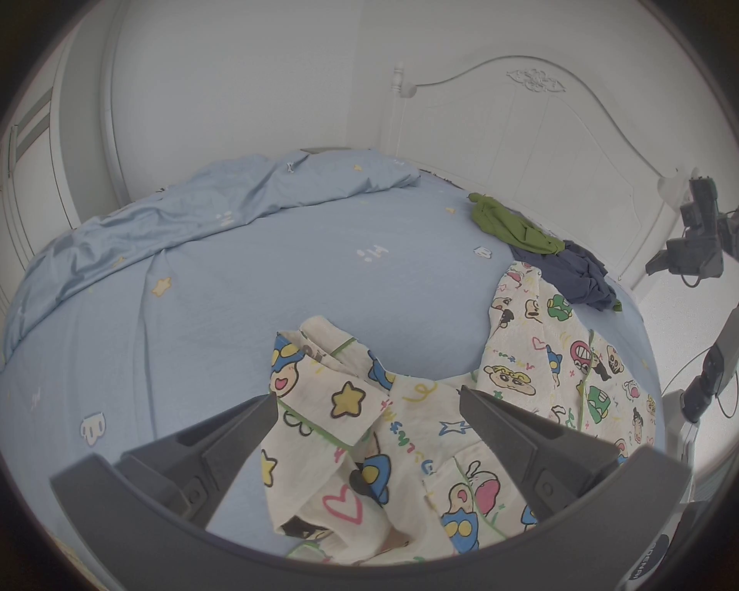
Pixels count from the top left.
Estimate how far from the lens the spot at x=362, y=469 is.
Roughly 10.1 cm.
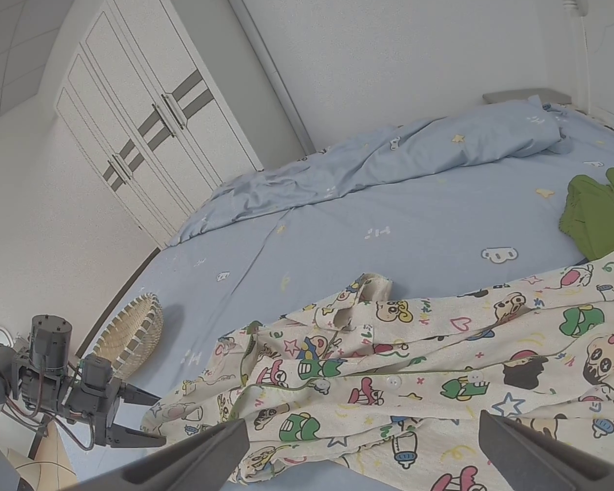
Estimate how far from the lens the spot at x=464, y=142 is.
Roughly 54.4 cm.
